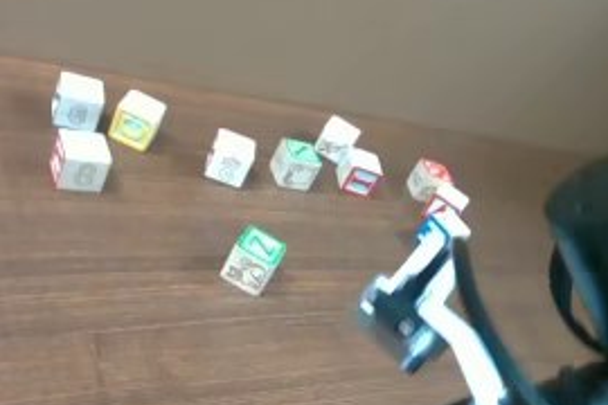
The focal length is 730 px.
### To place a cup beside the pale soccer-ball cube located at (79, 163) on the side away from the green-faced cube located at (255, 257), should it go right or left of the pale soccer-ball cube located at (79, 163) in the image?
left

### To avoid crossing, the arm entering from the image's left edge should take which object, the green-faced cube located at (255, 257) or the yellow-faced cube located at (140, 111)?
the yellow-faced cube

